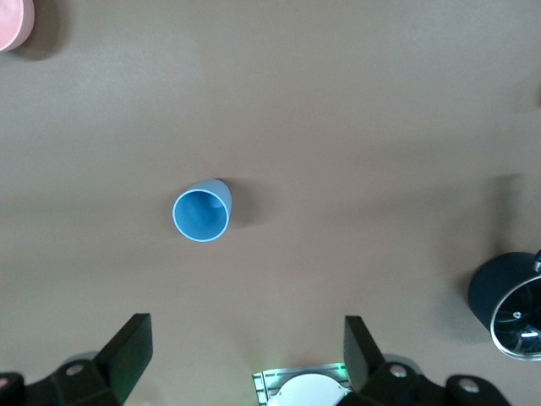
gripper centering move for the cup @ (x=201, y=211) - Left: 10 centimeters and up: 1 centimeter.
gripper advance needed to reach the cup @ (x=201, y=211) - 37 centimeters.
